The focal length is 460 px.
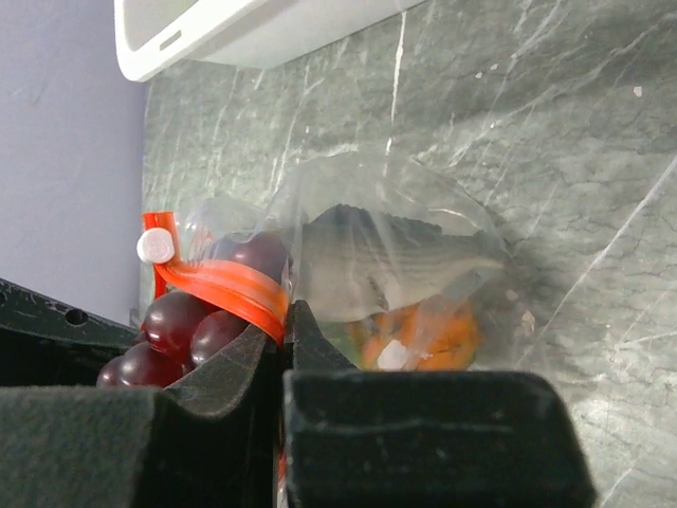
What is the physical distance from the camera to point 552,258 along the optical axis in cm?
28.2

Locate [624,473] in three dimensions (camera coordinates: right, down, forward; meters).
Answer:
(0.156, 0.120, 0.261)

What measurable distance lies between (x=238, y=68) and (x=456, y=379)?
0.535m

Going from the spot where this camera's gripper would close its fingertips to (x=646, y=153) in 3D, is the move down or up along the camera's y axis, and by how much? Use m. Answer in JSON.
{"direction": "up", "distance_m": 0.070}

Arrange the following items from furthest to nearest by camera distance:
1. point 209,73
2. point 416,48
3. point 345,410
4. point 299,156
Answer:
1. point 209,73
2. point 299,156
3. point 416,48
4. point 345,410

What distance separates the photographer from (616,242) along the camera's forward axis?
0.258 m

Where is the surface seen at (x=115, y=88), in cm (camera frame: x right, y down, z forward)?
(-34.8, -25.8, 68.8)

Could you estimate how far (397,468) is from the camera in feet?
0.101

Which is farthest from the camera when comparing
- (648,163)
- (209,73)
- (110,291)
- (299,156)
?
(110,291)

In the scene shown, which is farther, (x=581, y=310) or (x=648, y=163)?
(x=581, y=310)

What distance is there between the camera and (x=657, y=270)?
246 millimetres

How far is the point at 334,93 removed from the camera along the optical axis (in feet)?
1.323

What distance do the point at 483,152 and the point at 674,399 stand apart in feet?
0.564

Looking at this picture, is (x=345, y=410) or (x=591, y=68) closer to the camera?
(x=345, y=410)

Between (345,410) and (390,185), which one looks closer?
(345,410)

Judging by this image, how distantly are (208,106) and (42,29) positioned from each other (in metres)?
0.289

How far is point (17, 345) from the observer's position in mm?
188

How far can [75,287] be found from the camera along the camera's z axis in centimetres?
70.3

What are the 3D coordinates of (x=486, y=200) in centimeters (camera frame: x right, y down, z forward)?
(9.6, -3.5, 30.9)

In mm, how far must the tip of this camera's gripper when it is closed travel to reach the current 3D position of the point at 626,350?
206

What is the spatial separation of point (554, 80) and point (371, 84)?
14.4 centimetres

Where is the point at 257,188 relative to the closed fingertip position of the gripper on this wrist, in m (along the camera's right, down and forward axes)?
(-0.072, -0.088, 0.344)

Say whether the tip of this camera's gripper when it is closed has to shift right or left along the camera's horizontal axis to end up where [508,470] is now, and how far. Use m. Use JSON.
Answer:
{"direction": "right", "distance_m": 0.028}

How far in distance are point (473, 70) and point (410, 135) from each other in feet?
0.203

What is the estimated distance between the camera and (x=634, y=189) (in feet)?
0.824

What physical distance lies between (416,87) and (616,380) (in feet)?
0.753

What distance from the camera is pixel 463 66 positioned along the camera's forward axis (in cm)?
31.5
